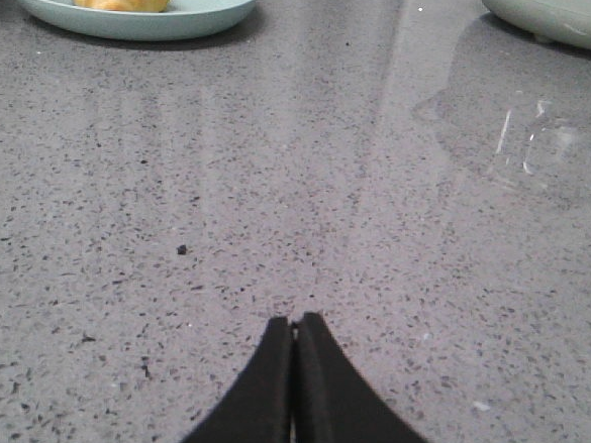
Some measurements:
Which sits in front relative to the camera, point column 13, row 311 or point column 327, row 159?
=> point column 13, row 311
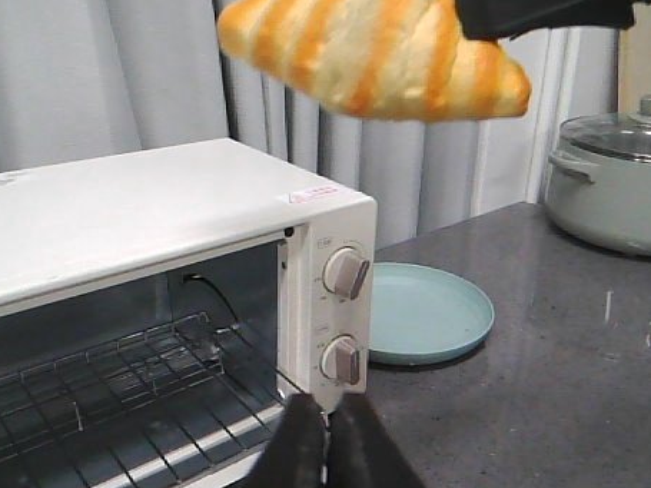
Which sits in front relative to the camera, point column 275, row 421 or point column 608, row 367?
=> point column 275, row 421
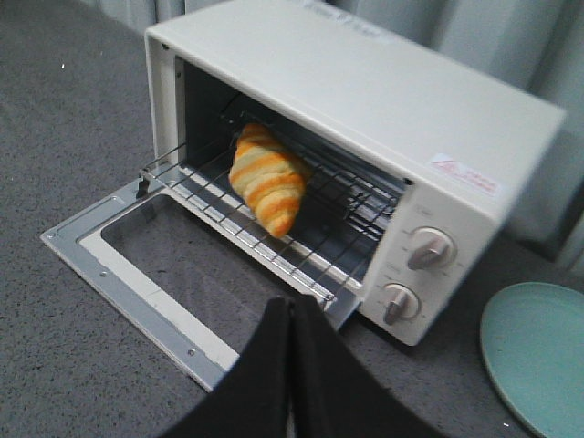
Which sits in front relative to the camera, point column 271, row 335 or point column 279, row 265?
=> point column 271, row 335
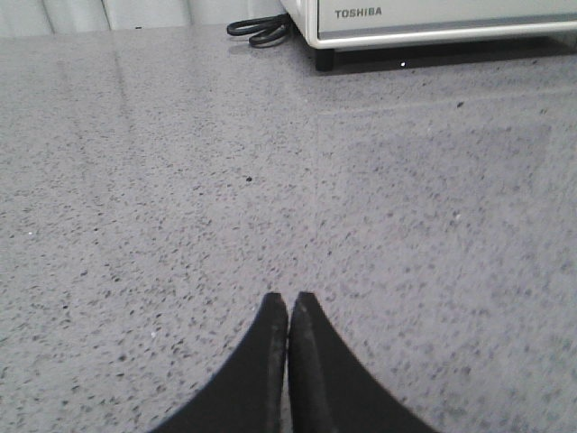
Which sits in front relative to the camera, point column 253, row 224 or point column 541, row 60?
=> point column 253, row 224
